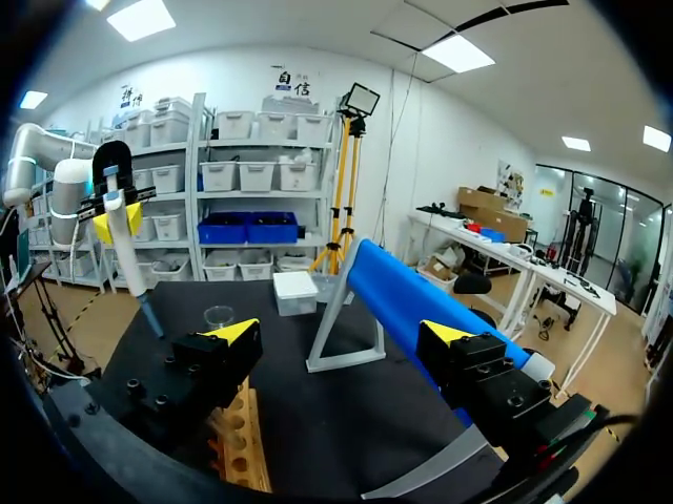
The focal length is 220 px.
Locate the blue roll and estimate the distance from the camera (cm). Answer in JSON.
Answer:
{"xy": [420, 303], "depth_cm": 18.8}

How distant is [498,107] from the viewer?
229.3cm

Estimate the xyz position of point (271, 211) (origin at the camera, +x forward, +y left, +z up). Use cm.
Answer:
(222.7, 72.2, 35.6)

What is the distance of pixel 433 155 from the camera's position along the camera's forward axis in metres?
2.65

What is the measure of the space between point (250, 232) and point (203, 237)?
0.42m

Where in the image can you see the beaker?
(219, 312)

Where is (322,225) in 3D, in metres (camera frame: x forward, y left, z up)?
(2.226, 0.187, 0.205)

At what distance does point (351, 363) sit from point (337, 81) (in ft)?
8.53

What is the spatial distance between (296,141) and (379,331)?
1600 mm

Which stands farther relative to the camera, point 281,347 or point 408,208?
point 408,208

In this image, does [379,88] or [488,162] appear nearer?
[379,88]

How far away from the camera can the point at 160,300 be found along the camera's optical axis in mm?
488

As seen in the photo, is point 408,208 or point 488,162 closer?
point 408,208

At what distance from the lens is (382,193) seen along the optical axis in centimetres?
256.9

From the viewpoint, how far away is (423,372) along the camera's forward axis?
0.15 metres

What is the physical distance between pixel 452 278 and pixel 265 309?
2.13 m

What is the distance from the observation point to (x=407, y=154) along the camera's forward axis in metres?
2.53

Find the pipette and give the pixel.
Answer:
(118, 227)

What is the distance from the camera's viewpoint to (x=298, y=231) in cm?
191.1

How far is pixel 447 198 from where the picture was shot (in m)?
2.94
